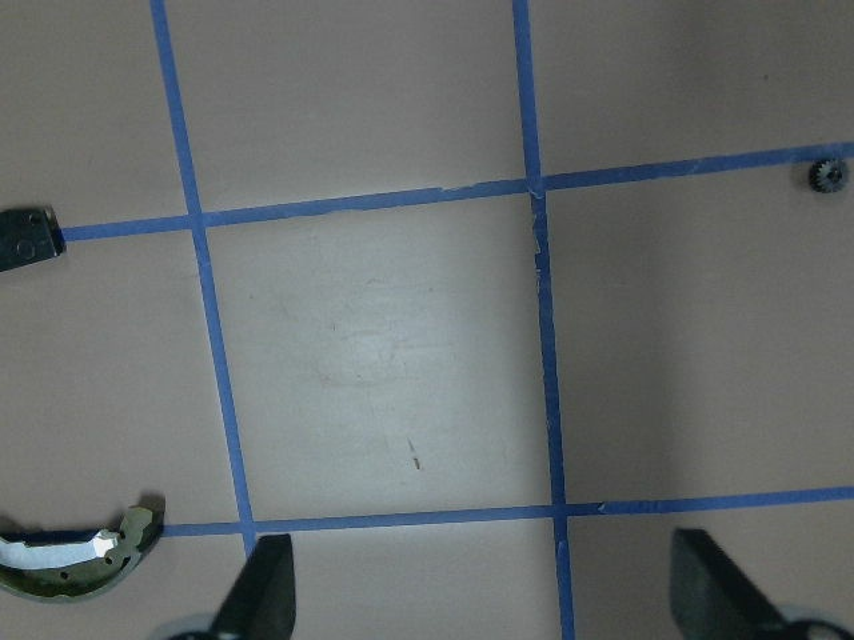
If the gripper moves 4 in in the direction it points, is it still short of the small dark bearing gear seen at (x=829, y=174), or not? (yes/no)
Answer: Yes.
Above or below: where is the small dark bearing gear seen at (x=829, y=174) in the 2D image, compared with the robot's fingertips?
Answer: Above.
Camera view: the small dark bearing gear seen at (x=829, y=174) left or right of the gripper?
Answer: right
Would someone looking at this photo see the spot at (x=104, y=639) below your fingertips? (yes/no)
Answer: Yes.
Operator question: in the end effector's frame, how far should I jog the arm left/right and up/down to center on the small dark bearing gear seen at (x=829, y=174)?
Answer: Right by 9.5 in / up by 4.9 in.
